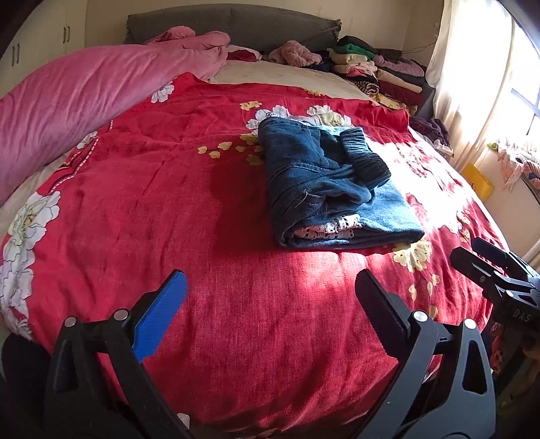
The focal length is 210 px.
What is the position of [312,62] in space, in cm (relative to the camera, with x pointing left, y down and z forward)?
(-35.6, -124.3, 133.8)

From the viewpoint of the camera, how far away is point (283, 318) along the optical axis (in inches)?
5.64

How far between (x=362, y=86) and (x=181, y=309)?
185.0 centimetres

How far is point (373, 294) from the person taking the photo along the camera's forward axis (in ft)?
0.28

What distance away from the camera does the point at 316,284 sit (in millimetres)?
165

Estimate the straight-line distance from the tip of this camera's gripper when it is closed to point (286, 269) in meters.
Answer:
0.04

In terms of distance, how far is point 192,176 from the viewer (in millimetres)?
230

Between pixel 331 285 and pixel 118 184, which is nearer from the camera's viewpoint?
pixel 331 285

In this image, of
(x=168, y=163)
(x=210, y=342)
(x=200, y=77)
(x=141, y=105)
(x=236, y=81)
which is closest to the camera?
(x=210, y=342)

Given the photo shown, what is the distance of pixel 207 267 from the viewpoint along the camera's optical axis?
0.16 metres

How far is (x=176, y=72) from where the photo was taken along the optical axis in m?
0.47

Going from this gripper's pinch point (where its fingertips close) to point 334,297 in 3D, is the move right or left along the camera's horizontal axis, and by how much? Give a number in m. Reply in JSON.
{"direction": "right", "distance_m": 0.056}

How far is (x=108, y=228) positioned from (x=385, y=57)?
7.225ft

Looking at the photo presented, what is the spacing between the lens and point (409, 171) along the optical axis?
1.121ft

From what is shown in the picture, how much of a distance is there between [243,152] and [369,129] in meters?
0.37

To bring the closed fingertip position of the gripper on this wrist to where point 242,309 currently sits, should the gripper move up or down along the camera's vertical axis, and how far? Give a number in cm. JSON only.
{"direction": "down", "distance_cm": 3.6}

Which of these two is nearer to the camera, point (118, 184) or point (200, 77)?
point (118, 184)

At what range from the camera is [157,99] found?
0.42 metres

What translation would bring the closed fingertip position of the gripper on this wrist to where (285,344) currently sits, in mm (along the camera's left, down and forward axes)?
(-12, 60, 1)

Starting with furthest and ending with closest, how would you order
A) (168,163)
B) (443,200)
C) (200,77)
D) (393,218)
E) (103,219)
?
1. (200,77)
2. (443,200)
3. (168,163)
4. (393,218)
5. (103,219)

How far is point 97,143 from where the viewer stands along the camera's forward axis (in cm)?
25.7

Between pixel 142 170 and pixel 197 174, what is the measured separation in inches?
3.11

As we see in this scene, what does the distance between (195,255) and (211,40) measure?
1.56 m

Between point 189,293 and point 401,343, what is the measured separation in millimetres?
142

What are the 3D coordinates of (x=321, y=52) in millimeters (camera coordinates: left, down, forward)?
(-499, -1549, 1485)

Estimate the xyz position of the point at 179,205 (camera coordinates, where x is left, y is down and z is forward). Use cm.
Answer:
(9.0, -1.0, 19.7)

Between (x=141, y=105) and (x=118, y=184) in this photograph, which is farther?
(x=141, y=105)
